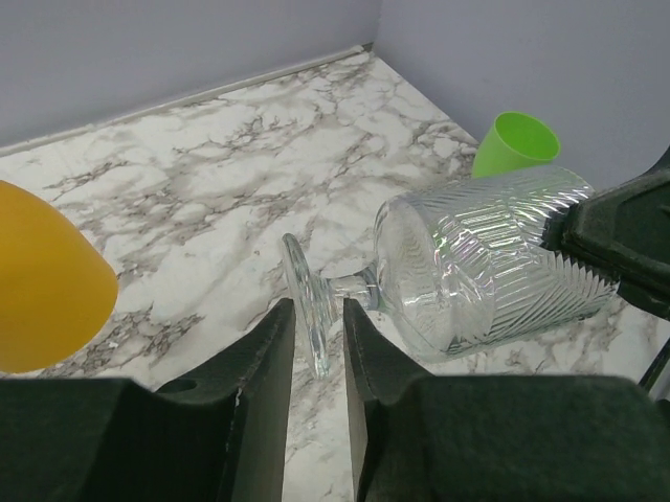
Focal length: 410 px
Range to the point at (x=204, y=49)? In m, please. 0.610 m
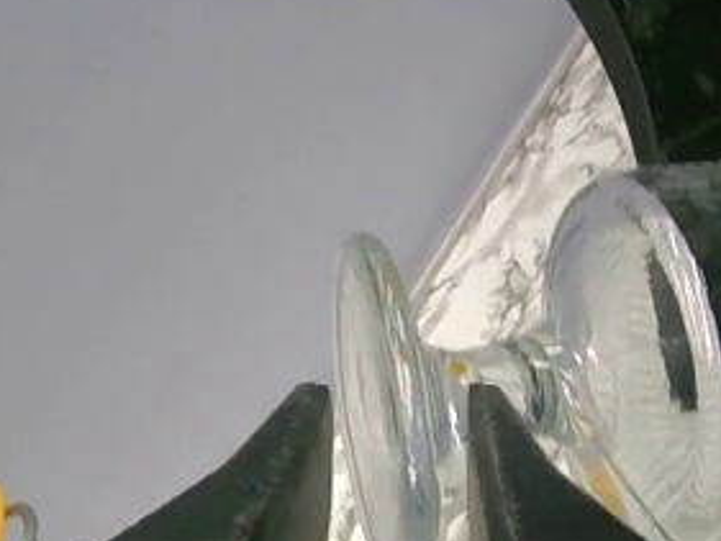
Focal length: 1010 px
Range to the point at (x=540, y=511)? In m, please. 0.095 m
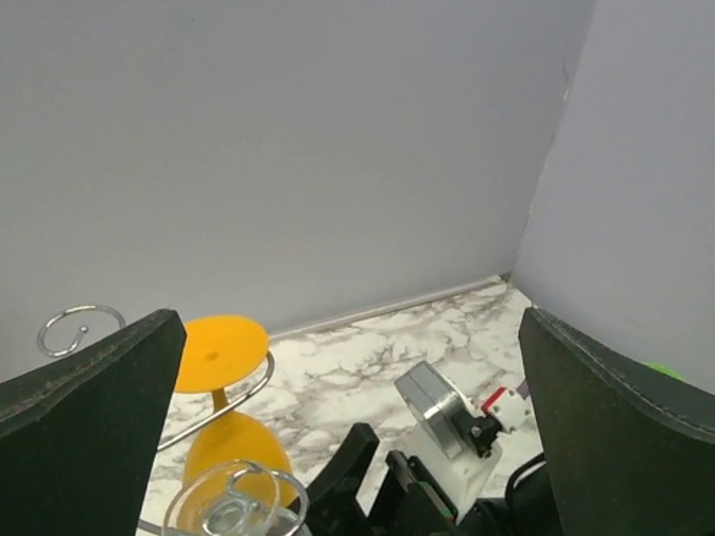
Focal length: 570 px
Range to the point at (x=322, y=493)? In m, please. 0.349 m
